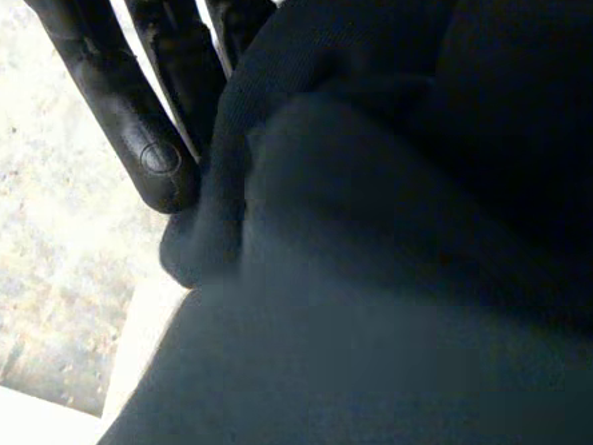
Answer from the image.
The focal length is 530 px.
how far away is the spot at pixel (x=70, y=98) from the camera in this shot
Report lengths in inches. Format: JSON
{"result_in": 17.8}
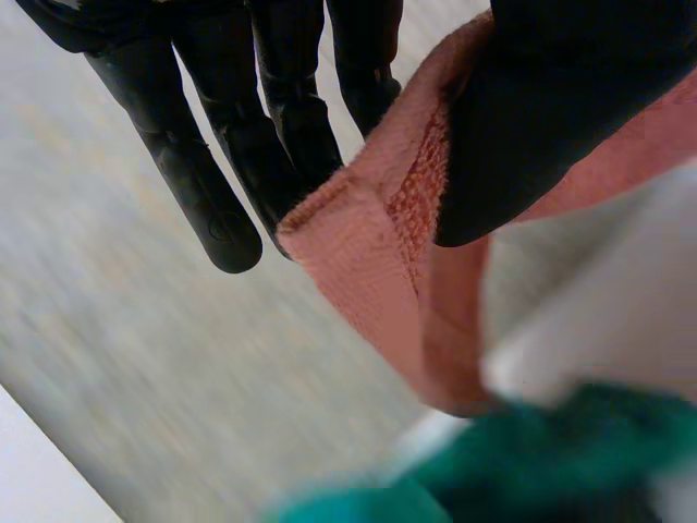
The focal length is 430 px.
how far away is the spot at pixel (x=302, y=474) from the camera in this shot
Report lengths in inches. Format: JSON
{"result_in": 21.0}
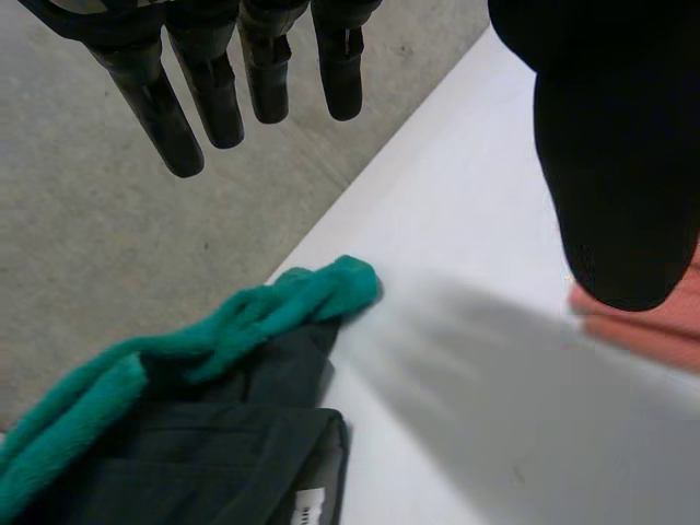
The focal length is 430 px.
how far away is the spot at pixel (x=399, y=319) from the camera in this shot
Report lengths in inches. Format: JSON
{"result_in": 11.9}
